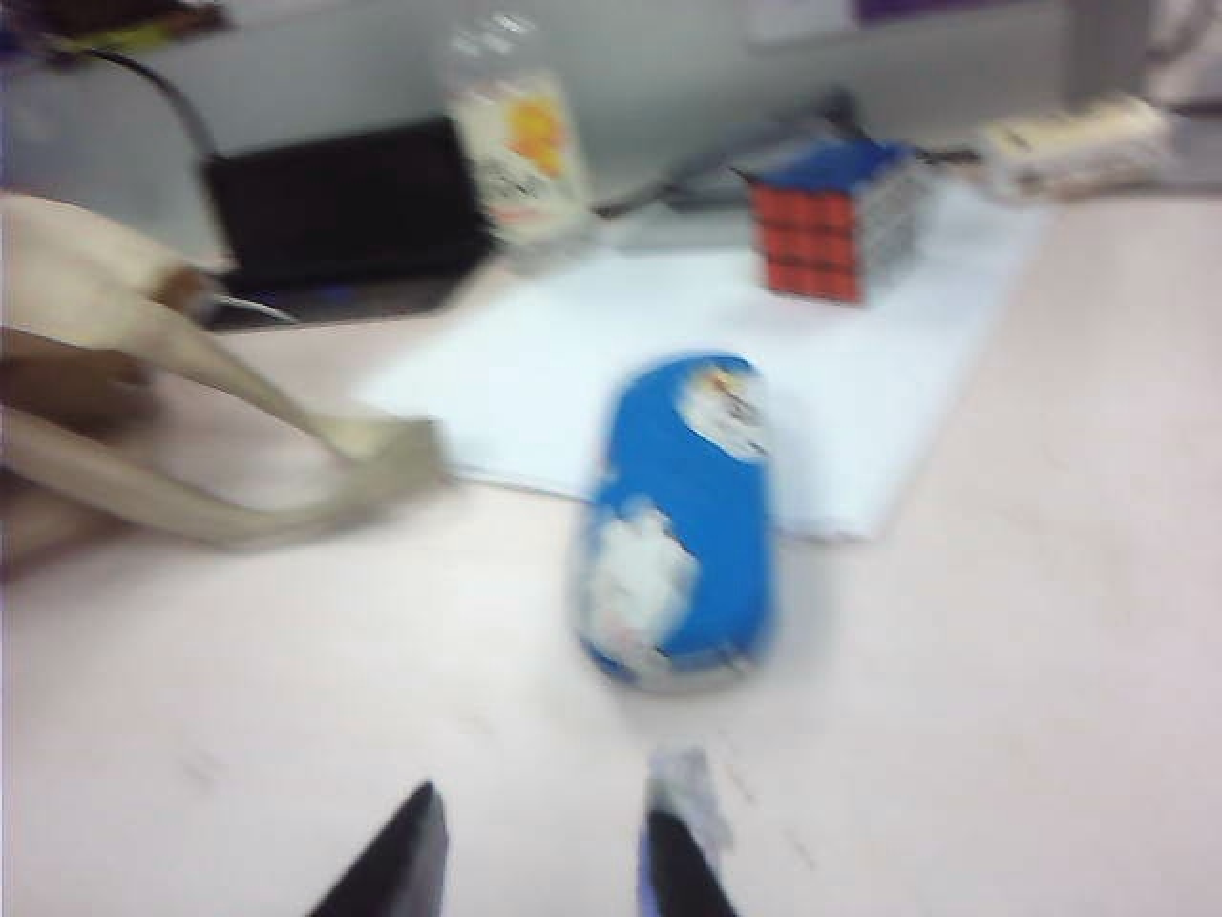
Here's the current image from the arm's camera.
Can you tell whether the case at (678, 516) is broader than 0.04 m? yes
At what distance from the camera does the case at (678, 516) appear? 272 mm
